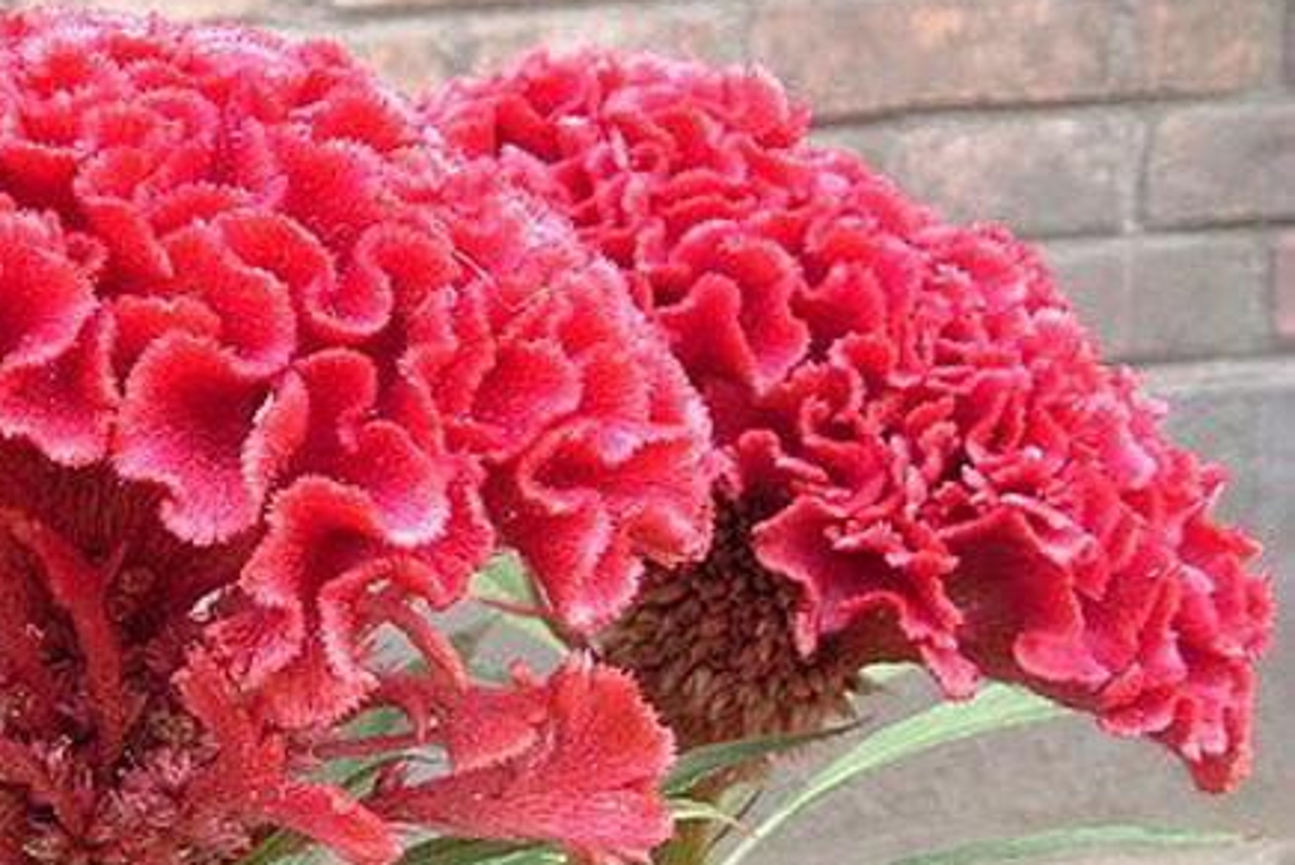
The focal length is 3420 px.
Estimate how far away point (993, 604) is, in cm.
44.0
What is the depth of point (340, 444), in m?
0.361
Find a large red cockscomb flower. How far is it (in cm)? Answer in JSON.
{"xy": [78, 438], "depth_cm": 35.7}
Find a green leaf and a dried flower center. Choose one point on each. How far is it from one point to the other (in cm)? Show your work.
Green leaf: pixel (993, 854), depth ≈ 52.8 cm
Dried flower center: pixel (729, 649), depth ≈ 46.0 cm
Offset in the image plane ≈ 6.0 cm
Depth offset = 52.8 − 46.0 = 6.8 cm
Total distance = √(offset in the image plane² + depth offset²) = √(6.0² + 6.8²) = 9.1 cm
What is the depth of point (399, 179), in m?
0.374
